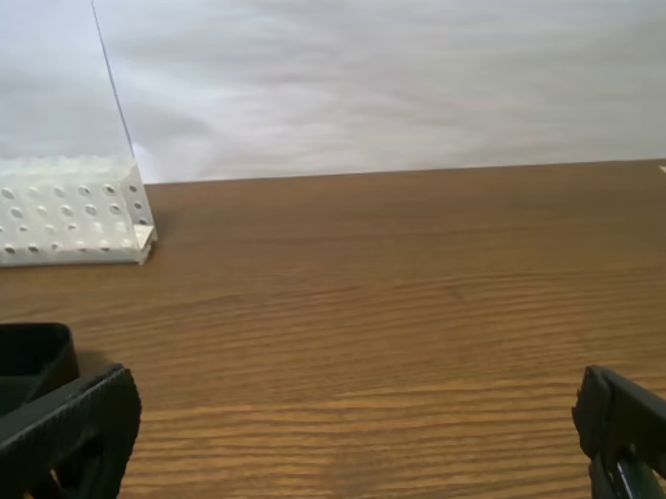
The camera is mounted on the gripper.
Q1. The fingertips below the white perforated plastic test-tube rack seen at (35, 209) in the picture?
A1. Yes.

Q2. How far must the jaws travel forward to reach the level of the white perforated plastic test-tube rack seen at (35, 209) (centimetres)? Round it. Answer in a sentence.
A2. Along the tool axis, the white perforated plastic test-tube rack seen at (35, 209) sits beyond the tool tip by 31 cm.

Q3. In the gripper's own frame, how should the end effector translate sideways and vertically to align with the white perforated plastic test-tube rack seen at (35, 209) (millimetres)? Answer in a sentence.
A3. To center the white perforated plastic test-tube rack seen at (35, 209) on the tool axis, the gripper moves 304 mm to the left and 89 mm down.

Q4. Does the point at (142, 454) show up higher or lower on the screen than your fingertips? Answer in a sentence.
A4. The point at (142, 454) is lower in the image.

